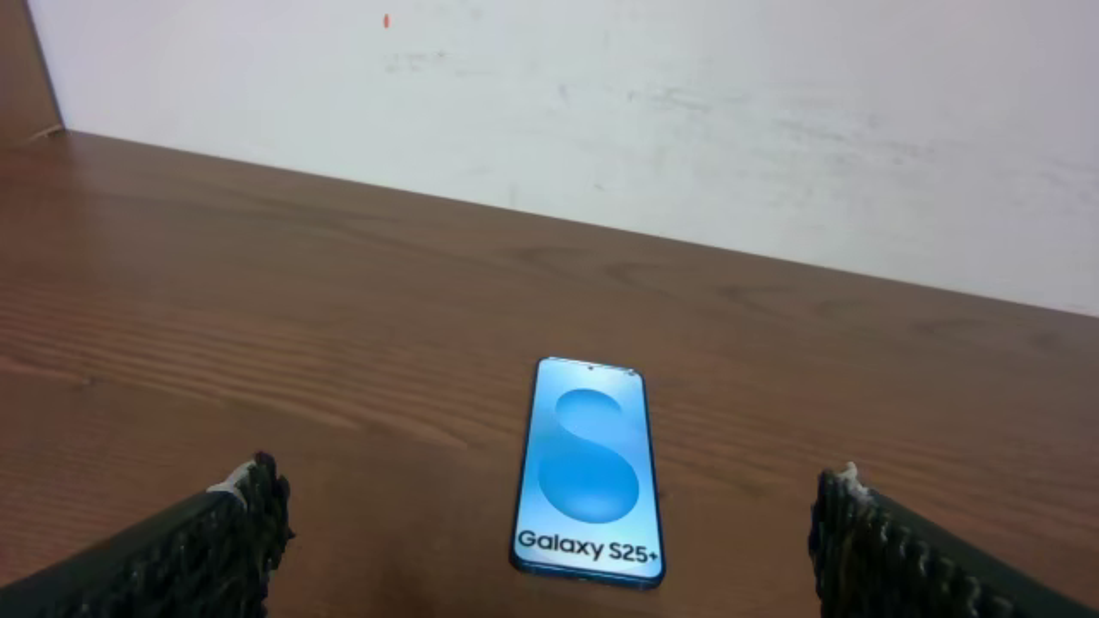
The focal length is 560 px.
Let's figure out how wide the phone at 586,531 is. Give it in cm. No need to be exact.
Approx. 7 centimetres.
